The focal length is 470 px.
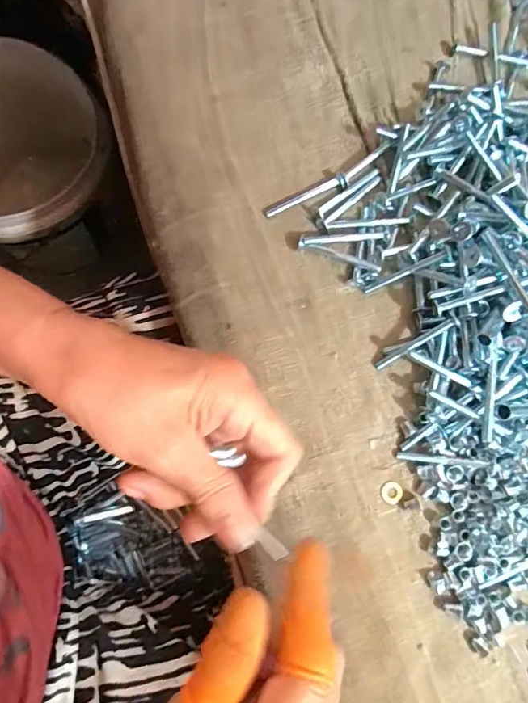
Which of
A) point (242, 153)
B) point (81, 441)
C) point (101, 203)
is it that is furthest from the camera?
point (101, 203)

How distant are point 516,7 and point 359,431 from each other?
34.4 cm

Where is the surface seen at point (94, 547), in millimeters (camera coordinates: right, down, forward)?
(-166, 192, 456)

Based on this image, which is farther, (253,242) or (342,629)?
(253,242)

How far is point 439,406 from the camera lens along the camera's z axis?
27.8cm

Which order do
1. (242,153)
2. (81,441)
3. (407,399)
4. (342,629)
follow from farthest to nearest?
(81,441), (242,153), (407,399), (342,629)

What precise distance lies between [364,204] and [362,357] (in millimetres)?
105

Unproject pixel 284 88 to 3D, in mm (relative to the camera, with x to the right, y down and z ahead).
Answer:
(15, -188, 333)

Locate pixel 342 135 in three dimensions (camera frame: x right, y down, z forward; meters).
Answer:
(0.055, -0.151, 0.324)

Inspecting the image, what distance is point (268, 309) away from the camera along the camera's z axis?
0.984 feet

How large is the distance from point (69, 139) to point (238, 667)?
84.5cm

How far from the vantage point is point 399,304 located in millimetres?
305

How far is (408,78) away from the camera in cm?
33.4

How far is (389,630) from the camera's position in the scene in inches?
10.39

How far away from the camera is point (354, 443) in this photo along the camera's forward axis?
284 mm

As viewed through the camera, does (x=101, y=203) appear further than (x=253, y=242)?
Yes

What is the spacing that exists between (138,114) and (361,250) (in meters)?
0.18

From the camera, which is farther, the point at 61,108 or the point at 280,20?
the point at 61,108

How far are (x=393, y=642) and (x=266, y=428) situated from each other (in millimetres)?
155

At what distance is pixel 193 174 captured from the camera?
0.32 meters

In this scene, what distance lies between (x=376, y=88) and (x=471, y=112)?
6.9 centimetres

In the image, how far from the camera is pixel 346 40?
13.10 inches

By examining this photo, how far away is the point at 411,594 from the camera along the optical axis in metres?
0.27
